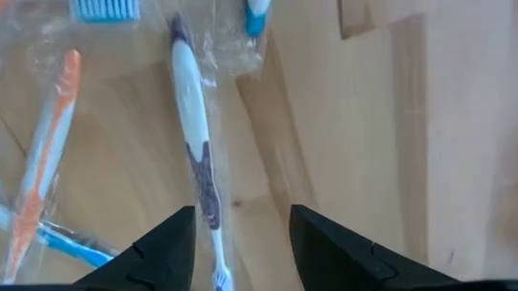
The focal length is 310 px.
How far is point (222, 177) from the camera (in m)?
0.18
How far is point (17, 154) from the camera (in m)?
0.16
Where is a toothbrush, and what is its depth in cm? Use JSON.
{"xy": [57, 110], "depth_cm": 15.1}
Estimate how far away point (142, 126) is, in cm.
16.3
